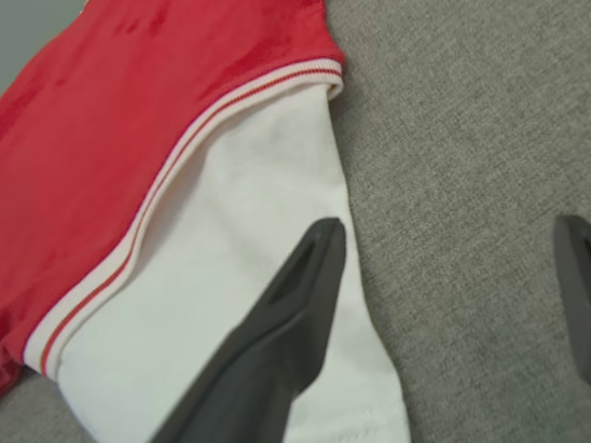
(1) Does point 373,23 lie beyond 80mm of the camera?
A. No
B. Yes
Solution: B. Yes
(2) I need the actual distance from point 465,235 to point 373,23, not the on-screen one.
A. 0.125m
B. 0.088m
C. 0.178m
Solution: B. 0.088m
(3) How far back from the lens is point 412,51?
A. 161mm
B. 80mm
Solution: A. 161mm
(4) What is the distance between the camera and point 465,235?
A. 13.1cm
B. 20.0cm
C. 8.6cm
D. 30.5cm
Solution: A. 13.1cm
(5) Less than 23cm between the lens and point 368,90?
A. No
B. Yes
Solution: B. Yes
